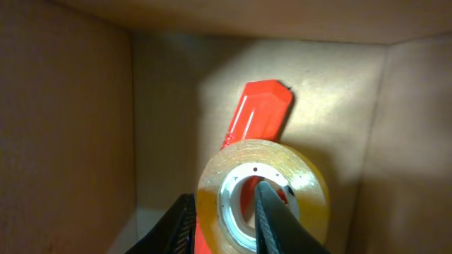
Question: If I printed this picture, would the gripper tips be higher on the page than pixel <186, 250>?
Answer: Yes.

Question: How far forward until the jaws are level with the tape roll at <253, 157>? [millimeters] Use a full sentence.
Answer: For the fingertips to be even with the tape roll at <253, 157>, the arm must advance 15 millimeters.

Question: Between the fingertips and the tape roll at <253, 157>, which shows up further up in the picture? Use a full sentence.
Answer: In the picture, the tape roll at <253, 157> appears further up.

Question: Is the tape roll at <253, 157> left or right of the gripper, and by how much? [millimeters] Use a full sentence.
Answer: In the left-right direction, the tape roll at <253, 157> is displaced from the claw by 13 millimeters to the right.

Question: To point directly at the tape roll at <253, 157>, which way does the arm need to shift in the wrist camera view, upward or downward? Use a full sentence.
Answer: From the wrist cam's viewpoint, getting the tool on the tape roll at <253, 157> means going up.

